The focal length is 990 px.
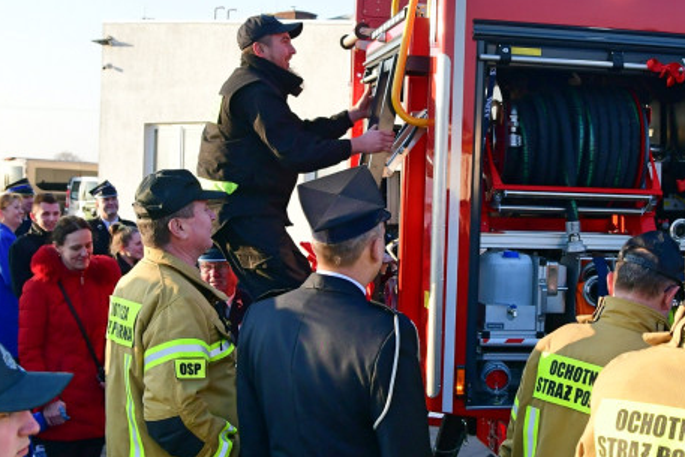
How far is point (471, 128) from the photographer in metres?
4.40

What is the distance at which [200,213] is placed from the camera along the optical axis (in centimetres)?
396

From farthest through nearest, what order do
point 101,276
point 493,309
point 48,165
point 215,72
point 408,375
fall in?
point 48,165 > point 215,72 > point 101,276 > point 493,309 > point 408,375

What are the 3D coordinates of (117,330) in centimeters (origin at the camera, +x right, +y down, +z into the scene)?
(-83, 38, 393)

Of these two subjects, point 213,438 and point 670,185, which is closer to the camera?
point 213,438

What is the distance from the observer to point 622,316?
294 centimetres

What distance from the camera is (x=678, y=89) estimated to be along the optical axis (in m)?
5.19

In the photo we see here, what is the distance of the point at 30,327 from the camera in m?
5.45

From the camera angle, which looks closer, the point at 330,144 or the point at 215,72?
the point at 330,144

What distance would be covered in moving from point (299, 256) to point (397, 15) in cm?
159

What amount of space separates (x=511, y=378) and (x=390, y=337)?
1773mm

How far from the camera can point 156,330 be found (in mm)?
3712

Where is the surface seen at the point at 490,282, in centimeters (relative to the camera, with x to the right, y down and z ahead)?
(69, 25, 459)

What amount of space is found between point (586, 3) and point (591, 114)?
2.08 ft

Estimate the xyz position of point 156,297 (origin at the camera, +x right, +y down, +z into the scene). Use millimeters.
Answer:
(-656, 246, 3745)

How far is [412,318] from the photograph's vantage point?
4719 mm

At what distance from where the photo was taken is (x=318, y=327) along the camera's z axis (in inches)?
121

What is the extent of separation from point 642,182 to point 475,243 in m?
1.09

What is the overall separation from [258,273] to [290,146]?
637mm

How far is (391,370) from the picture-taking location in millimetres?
2921

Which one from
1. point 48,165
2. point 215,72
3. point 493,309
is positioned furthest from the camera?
point 48,165

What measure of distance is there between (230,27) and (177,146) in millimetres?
2834

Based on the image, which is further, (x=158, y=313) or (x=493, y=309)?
(x=493, y=309)
